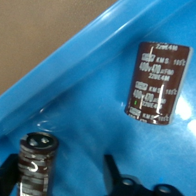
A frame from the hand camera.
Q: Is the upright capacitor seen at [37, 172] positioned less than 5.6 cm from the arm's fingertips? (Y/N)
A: Y
